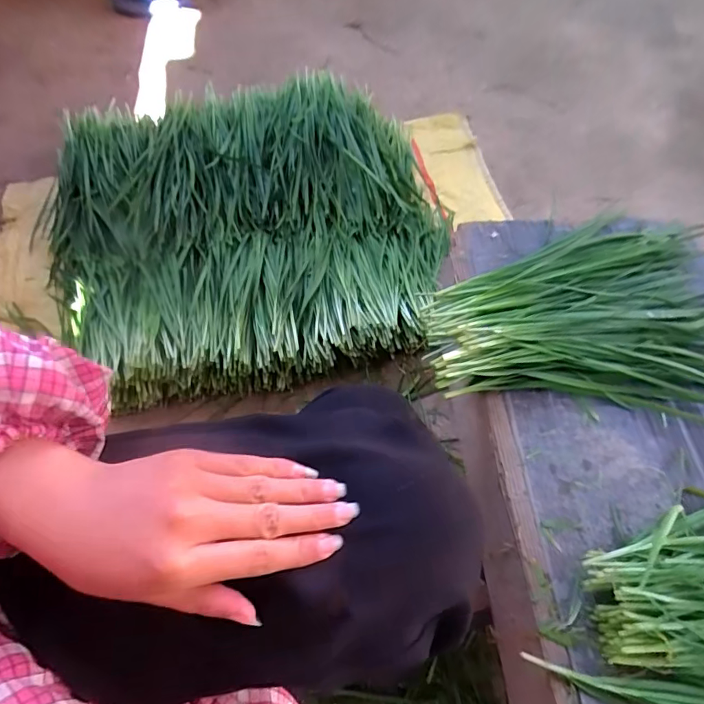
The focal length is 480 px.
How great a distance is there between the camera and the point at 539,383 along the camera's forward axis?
0.519 m

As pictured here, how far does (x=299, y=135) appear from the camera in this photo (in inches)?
39.99

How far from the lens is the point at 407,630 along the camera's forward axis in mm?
237

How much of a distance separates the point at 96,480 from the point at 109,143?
3.344 ft

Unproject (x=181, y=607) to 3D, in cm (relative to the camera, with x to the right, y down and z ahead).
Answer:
(-7.8, 11.6, 21.9)

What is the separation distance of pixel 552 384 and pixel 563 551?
6.66 inches

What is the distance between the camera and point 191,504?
212 millimetres

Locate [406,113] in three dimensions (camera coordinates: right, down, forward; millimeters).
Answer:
(152, -662, 1334)

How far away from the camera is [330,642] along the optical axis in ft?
0.749

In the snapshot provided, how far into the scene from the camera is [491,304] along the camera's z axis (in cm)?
55.8

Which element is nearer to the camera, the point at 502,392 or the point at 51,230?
the point at 502,392

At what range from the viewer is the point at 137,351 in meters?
0.748

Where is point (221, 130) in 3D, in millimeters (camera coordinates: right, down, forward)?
(-304, -517, 1120)

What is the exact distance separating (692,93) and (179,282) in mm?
1468

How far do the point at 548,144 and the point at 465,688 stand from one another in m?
1.118

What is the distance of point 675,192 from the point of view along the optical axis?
112.2 cm

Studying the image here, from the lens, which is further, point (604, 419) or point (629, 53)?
point (629, 53)

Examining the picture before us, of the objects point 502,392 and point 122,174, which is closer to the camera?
point 502,392

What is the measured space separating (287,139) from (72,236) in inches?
19.12

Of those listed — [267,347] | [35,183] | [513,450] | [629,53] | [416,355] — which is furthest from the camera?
[629,53]

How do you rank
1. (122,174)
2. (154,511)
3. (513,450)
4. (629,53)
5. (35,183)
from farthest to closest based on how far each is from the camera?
(629,53) > (35,183) > (122,174) > (513,450) > (154,511)

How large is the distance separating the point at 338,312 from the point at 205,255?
0.279 m

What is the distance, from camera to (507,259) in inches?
24.91
